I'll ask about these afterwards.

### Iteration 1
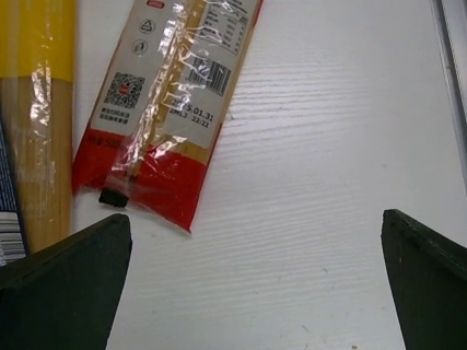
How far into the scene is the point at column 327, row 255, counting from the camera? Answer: 31.1 centimeters
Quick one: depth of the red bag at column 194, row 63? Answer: 28.8 centimeters

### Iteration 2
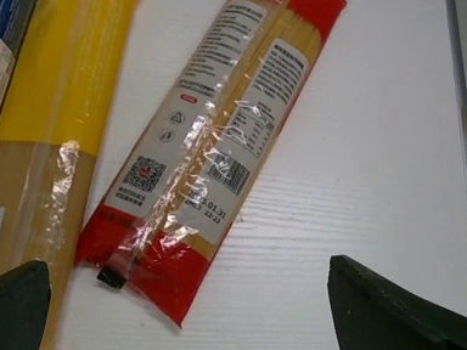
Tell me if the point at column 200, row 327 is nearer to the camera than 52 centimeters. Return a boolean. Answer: true

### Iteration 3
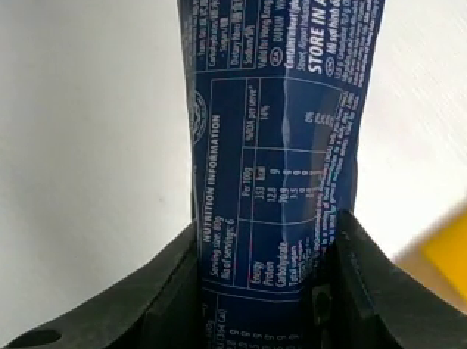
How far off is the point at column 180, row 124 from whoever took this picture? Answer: 28.9 centimeters
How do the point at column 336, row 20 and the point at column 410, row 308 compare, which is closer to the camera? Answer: the point at column 410, row 308

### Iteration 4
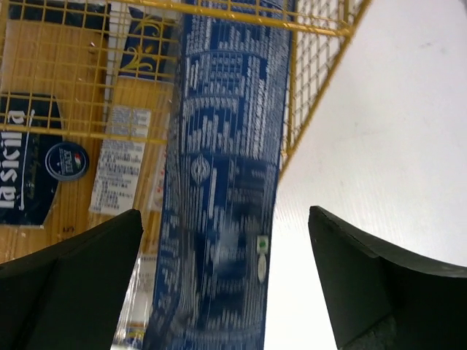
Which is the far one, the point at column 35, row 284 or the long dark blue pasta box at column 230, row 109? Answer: the long dark blue pasta box at column 230, row 109
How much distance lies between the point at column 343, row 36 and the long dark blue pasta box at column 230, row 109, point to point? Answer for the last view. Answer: 6.5 centimeters
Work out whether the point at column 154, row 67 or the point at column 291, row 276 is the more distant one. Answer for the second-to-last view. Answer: the point at column 154, row 67
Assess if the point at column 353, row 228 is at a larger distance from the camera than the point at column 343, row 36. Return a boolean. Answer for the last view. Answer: false
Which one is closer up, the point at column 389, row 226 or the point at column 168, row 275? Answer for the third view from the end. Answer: the point at column 168, row 275
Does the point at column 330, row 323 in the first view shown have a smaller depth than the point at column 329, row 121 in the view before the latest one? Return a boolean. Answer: false
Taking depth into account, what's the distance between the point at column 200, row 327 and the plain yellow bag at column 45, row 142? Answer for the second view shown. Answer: 15.8 centimeters
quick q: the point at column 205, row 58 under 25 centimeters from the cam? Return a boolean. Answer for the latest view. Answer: true
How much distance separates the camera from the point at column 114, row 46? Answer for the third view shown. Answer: 28.6 centimeters
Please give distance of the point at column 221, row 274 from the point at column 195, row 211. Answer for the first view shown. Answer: 4.7 centimeters
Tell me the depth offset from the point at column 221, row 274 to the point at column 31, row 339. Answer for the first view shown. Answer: -21.0 centimeters
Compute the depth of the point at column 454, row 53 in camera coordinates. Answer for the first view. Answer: 34.4 centimeters
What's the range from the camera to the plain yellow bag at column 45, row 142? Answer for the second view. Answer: 30.7 centimeters
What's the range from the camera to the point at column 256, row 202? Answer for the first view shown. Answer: 31.1 centimeters
